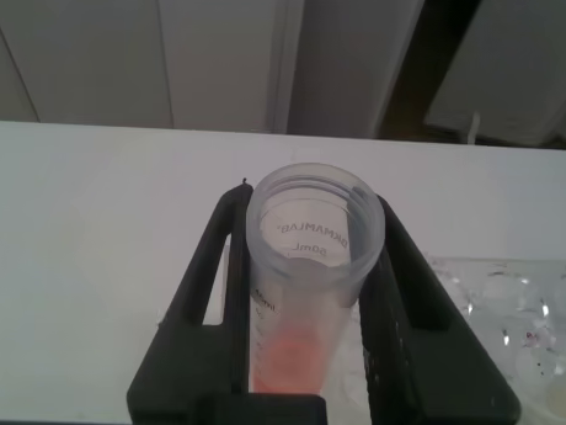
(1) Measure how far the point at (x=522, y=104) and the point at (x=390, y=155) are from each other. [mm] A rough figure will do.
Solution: roughly 1262 millimetres
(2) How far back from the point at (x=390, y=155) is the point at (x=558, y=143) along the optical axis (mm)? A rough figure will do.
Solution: roughly 1177 millimetres
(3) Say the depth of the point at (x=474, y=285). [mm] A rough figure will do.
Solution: roughly 201 millimetres
